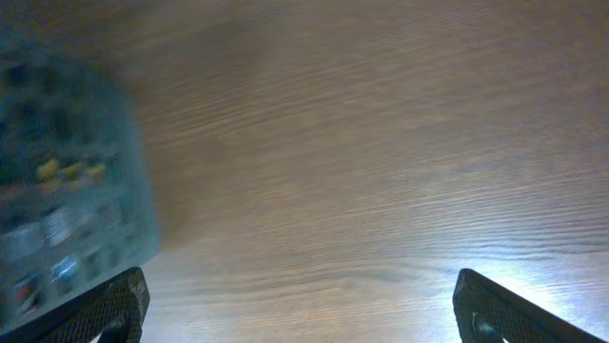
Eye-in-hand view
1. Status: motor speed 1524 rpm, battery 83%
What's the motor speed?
The motor speed is 1524 rpm.
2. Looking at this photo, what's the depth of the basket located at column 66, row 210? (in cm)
Around 21.1 centimeters.
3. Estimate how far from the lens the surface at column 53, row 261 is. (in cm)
It's 19.6 centimeters away.
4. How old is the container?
I can't tell its age from the photo.
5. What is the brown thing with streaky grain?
It's a wooden surface, such as a tabletop.
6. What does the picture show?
A blurry view of a brown wooden surface with a dark greenish container holding small items at the left, and black gripper tips at the bottom corners.
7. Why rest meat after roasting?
Resting lets the juices settle, so the meat loses less of them when cut.
